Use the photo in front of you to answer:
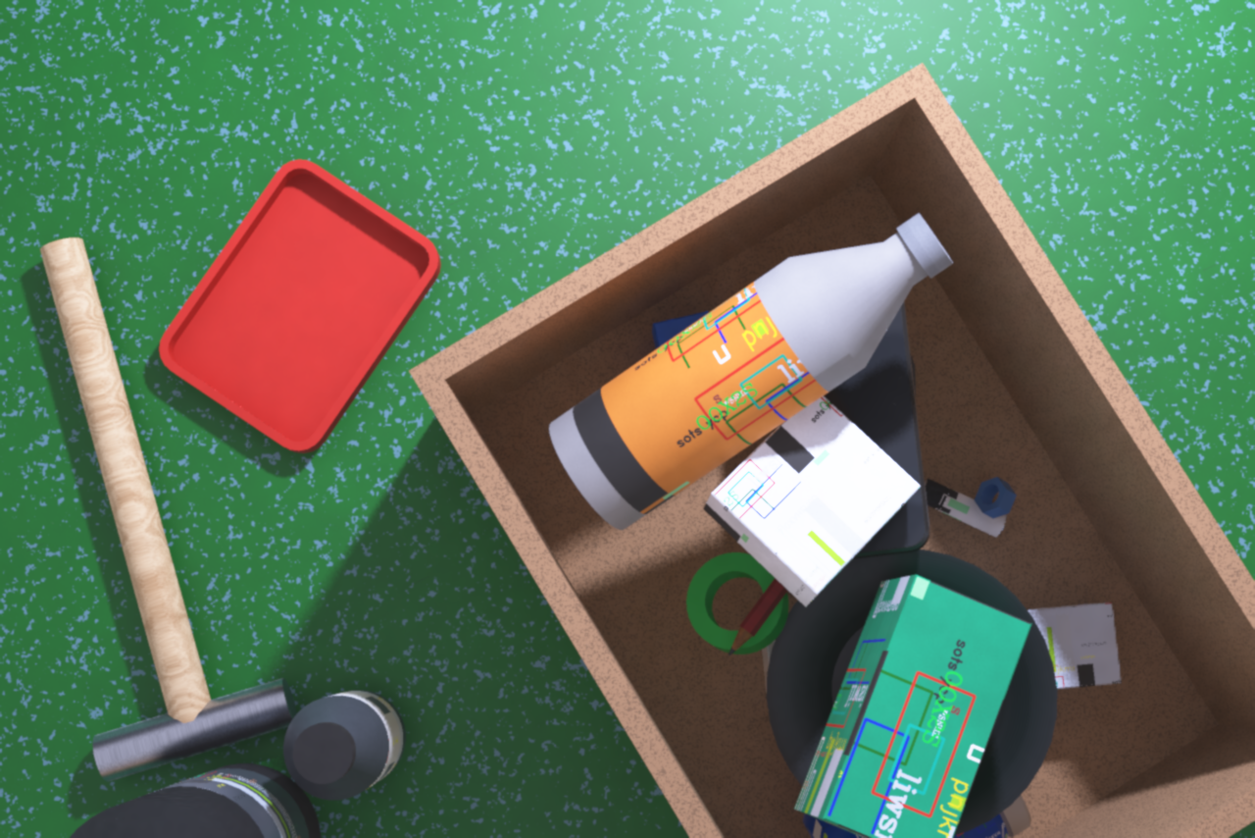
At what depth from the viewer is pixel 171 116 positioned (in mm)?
1133

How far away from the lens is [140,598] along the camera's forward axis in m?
1.080

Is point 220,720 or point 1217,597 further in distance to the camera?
point 220,720

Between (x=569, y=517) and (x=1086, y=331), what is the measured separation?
32.0cm

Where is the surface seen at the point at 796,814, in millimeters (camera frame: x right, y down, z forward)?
(96, 224, 1089)

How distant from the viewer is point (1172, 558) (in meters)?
0.998

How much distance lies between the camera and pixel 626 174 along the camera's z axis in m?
1.131

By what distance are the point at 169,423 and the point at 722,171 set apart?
355mm

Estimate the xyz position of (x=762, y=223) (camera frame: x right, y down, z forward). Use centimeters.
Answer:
(7.5, -10.8, 106.4)

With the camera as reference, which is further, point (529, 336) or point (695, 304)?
point (695, 304)

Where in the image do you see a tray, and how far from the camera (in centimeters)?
(300,306), 111.8 centimeters

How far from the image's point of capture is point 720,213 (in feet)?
3.136

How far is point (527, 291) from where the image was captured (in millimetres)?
1123

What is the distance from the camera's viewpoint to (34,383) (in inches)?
43.92

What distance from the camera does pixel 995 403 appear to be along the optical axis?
1.115 meters

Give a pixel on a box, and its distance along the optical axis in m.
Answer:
(810,497), 0.958 m

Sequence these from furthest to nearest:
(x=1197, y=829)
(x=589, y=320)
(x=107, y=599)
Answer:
(x=107, y=599), (x=589, y=320), (x=1197, y=829)

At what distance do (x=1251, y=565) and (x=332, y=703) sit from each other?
529mm

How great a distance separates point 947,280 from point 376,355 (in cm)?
33.1
